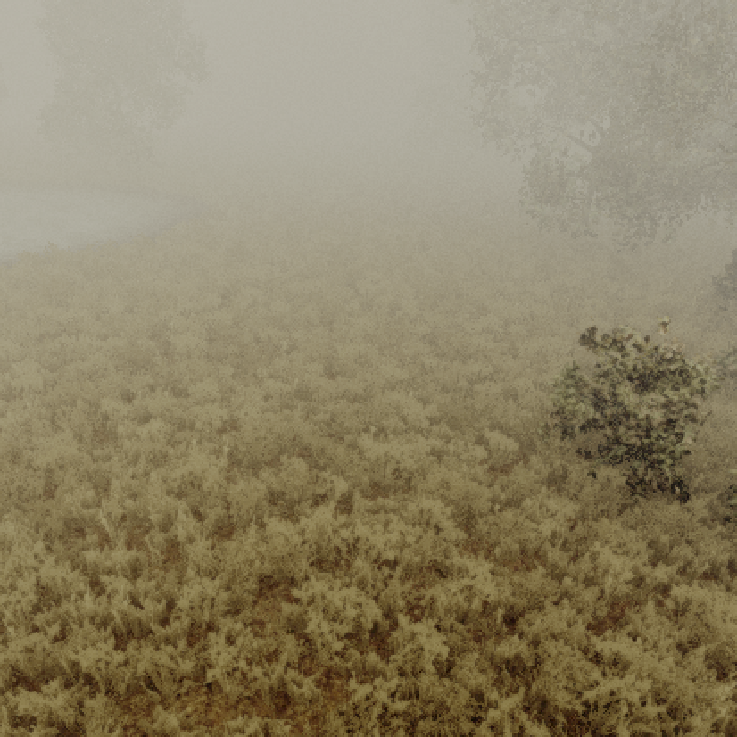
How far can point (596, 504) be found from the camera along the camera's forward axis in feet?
27.2

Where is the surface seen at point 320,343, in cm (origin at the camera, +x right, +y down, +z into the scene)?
(-107, -47, 1230)

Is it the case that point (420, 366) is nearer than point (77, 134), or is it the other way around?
point (420, 366)

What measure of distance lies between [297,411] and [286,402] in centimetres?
93

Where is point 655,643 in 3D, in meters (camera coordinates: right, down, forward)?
(3.01, 2.92, 5.96)

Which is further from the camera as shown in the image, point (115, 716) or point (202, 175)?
point (202, 175)

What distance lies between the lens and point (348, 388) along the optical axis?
1041cm

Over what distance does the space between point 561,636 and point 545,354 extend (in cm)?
788

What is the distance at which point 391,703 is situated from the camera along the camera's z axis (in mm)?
4640

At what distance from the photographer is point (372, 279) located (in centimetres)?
1714

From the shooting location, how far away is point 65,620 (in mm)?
5358

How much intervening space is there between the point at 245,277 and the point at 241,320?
321 centimetres

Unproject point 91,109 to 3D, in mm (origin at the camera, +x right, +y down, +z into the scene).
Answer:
(-13925, -12726, 29381)

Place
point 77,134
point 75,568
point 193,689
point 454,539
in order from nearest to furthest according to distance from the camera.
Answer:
point 193,689
point 75,568
point 454,539
point 77,134

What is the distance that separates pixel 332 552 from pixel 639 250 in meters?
21.5

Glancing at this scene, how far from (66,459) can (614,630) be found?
715 centimetres

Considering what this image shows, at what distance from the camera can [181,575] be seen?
620 cm

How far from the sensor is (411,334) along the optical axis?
1326cm

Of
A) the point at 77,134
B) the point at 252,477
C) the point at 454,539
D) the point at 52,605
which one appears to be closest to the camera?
the point at 52,605

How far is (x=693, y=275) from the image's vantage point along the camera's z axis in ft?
67.2
